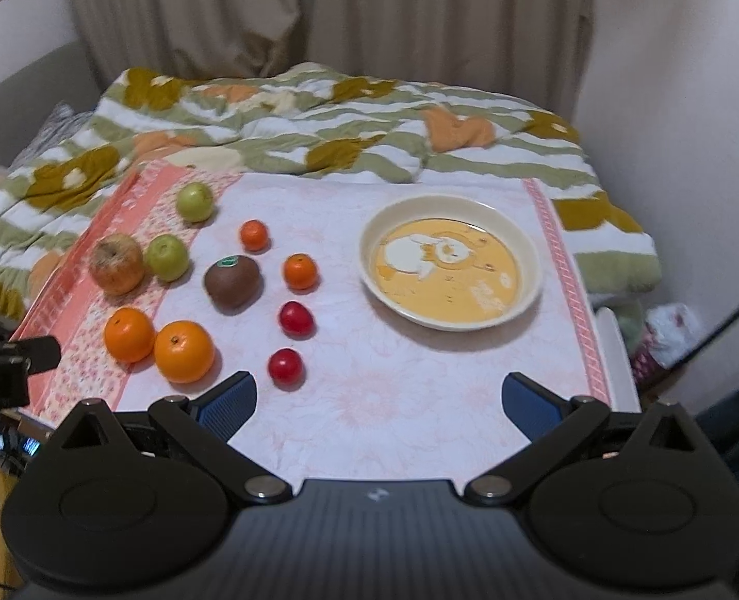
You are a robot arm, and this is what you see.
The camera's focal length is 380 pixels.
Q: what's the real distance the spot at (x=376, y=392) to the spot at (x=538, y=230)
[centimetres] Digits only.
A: 30.9
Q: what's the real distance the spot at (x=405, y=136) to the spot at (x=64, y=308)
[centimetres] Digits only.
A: 83.7
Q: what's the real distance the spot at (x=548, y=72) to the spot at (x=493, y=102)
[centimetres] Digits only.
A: 40.0
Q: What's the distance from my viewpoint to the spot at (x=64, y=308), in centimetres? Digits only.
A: 38.2
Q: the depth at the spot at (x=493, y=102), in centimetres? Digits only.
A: 119.1
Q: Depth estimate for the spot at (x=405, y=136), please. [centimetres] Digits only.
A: 91.4
